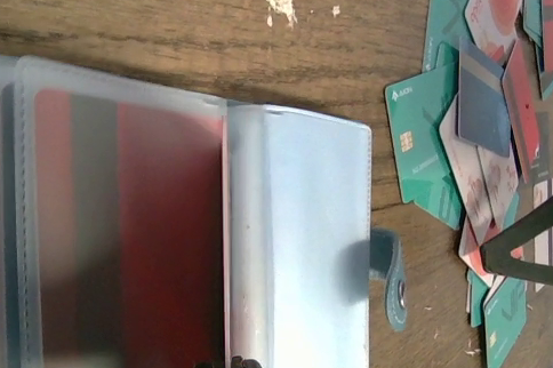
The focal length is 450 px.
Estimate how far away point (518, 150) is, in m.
0.300
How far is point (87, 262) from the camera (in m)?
0.091
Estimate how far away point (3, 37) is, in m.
0.094
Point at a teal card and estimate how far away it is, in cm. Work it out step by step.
Pixel: (417, 101)
Endpoints: (421, 74), (425, 209)
Apparent size = √((425 − 421)² + (209 − 74)²) = 135 px
Real size ≈ 6.5 cm
Distance = focal length × real size ÷ apparent size = 450 × 6.5 ÷ 135 = 21.7 cm
